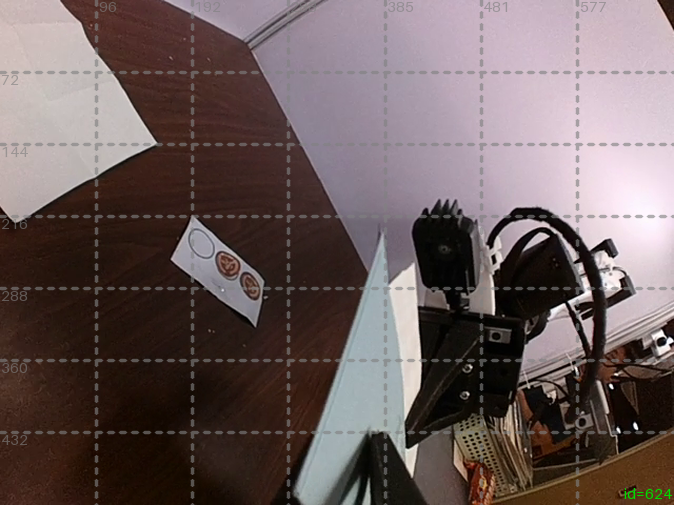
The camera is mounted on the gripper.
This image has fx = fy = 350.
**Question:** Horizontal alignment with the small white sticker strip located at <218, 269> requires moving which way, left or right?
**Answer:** left

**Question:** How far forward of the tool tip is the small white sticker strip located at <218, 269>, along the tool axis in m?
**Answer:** about 0.238 meters

